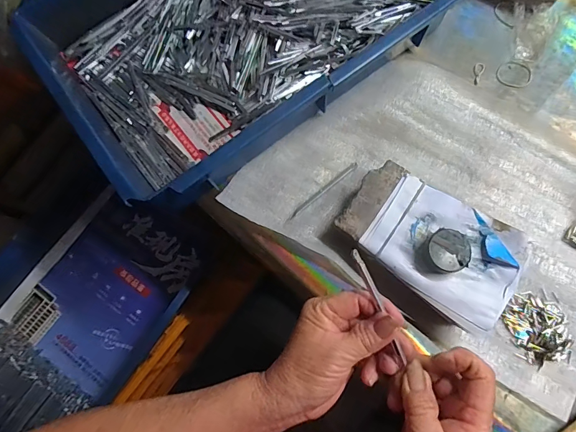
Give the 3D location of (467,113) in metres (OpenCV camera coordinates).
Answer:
(0.200, -0.114, 0.395)

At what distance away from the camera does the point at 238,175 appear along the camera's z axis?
419 mm

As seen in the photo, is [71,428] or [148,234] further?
[148,234]

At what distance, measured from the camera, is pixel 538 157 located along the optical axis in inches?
15.16

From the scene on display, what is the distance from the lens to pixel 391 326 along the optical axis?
26.6 centimetres

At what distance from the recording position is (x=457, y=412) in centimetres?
25.6

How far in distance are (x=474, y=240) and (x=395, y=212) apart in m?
0.08

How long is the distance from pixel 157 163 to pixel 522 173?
0.40m

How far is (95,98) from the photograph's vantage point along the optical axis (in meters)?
0.43

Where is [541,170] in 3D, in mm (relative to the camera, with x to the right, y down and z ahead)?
(277, -50, 384)

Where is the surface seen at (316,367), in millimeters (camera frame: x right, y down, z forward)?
(21, 105, 269)

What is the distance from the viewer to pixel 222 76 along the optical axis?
0.44 metres

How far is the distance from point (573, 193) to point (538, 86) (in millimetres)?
133

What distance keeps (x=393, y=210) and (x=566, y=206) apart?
0.640ft

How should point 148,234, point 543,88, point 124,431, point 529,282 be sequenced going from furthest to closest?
1. point 148,234
2. point 543,88
3. point 529,282
4. point 124,431

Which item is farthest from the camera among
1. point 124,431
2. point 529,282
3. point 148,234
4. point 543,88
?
point 148,234

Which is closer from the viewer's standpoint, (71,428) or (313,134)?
(71,428)

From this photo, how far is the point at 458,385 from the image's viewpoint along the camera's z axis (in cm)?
26.5

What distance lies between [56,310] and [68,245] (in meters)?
0.11

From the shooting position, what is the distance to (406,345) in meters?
0.28

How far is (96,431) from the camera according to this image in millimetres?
289

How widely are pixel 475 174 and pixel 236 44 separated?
1.012 feet

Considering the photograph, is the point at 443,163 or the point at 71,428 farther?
the point at 443,163
